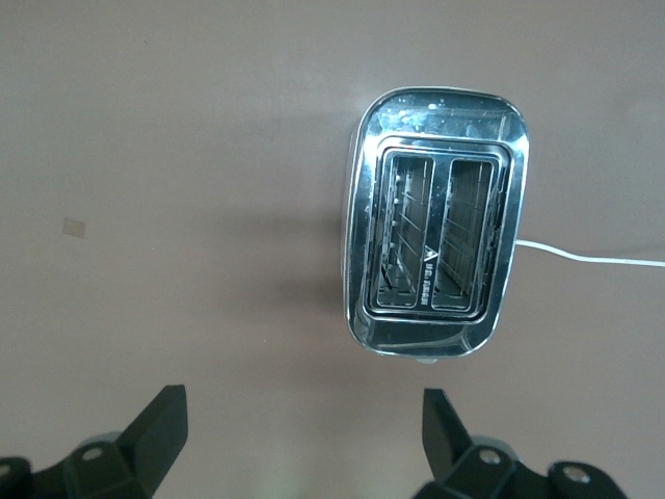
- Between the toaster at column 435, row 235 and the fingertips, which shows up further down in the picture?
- The fingertips.
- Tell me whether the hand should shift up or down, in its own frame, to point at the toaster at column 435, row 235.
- Up.
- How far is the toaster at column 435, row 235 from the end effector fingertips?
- Roughly 0.238m.
